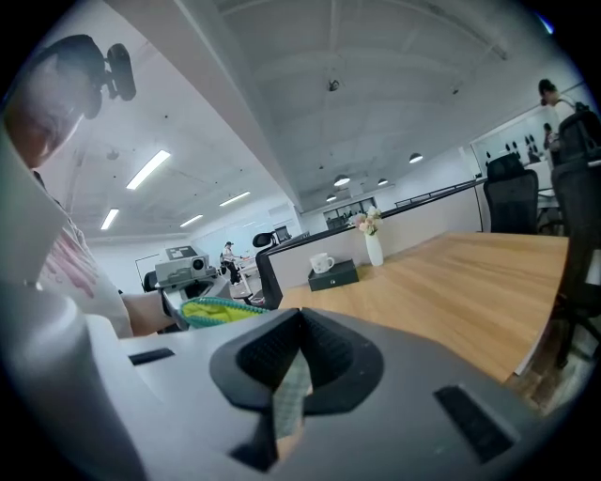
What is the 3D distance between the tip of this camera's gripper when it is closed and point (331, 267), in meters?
0.646

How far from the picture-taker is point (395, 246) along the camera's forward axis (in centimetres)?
78.5

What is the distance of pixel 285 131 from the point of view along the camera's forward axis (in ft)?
9.664

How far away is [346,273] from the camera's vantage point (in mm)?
640

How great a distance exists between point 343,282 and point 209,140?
375.2 cm

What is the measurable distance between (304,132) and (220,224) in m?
4.623

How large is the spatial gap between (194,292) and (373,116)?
4672 mm

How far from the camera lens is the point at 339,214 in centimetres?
608.9

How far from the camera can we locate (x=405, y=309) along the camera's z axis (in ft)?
1.094

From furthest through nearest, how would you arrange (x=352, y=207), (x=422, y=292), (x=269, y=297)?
(x=352, y=207) → (x=269, y=297) → (x=422, y=292)

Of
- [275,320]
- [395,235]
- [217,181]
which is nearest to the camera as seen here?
[275,320]

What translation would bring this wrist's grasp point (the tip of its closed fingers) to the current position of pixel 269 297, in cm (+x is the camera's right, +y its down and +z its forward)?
(-29.2, 54.1, 119.5)

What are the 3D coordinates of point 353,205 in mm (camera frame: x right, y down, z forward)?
(2369, -1404, 6027)

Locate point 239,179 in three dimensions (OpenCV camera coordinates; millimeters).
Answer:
(-2116, -1979, 4519)

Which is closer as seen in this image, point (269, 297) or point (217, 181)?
point (269, 297)

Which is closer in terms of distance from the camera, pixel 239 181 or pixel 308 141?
pixel 308 141

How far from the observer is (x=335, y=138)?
3618 millimetres

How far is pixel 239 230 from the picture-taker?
541.9cm

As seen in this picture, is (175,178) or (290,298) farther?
(175,178)

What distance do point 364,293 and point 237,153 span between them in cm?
418.7

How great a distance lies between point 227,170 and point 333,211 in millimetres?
4444

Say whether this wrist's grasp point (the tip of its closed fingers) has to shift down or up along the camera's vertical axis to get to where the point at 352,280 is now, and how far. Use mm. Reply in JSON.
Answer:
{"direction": "down", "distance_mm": 156}

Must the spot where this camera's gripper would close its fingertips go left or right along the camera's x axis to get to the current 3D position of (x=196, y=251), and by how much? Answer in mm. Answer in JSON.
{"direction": "left", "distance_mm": 186}

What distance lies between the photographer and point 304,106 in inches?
91.82

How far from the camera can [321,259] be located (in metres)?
0.721

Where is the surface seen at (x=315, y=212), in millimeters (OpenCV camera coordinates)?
(639, -1055, 6171)

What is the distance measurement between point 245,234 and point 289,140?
376.2cm
